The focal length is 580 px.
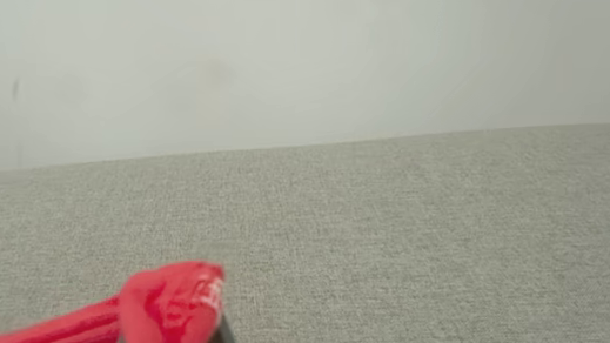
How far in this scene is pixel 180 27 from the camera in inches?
18.99

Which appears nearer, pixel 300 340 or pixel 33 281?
pixel 300 340

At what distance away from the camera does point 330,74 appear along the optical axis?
519 mm

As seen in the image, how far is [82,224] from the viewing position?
0.27 m

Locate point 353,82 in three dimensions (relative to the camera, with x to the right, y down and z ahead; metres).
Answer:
(0.039, -0.074, 0.525)

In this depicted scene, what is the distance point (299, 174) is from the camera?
1.081 ft

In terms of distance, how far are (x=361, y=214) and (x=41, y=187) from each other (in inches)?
7.09

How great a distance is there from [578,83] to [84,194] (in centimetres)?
43.9

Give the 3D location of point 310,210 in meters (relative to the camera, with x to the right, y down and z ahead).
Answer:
(0.002, 0.019, 0.285)

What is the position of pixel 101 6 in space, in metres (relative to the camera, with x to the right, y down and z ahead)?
(-0.164, -0.134, 0.465)

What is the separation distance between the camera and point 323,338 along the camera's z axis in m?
0.20

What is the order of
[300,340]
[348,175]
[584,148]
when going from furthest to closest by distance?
[584,148] → [348,175] → [300,340]

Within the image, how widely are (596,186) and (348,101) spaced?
0.818ft

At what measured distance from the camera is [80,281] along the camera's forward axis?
0.737 ft

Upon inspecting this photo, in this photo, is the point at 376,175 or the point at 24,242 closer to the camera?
the point at 24,242

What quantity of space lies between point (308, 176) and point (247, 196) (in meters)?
0.04

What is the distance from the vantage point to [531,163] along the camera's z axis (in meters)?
0.34

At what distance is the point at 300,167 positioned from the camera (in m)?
0.34

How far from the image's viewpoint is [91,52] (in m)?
0.48

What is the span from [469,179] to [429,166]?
2.5 centimetres

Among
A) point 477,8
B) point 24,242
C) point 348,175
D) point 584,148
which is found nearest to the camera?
point 24,242

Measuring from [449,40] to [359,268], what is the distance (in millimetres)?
328

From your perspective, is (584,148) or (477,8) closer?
(584,148)
